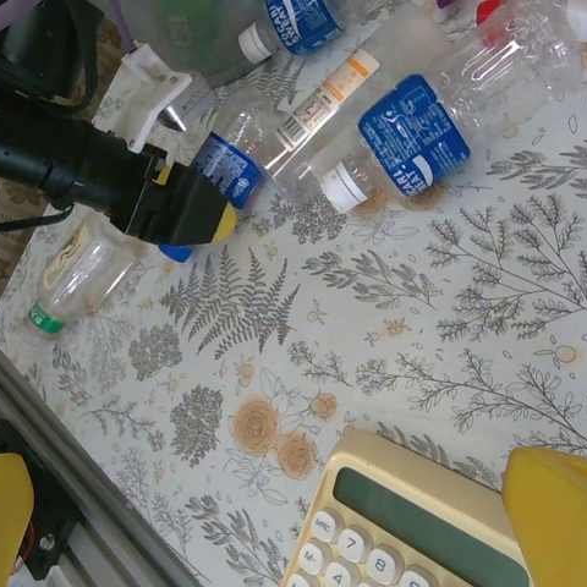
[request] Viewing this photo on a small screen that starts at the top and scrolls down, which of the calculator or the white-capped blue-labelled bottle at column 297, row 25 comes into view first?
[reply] the white-capped blue-labelled bottle
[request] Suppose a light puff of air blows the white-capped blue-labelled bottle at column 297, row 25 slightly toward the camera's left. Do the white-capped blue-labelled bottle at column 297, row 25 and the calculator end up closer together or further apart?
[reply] further apart
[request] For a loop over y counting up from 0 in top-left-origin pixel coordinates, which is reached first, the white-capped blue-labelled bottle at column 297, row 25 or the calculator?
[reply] the white-capped blue-labelled bottle
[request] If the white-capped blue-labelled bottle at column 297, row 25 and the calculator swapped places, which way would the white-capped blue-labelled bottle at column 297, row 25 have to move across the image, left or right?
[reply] right
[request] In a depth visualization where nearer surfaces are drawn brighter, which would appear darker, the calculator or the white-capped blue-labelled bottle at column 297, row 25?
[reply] the white-capped blue-labelled bottle
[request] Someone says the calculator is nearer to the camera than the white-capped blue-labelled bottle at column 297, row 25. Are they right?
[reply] yes
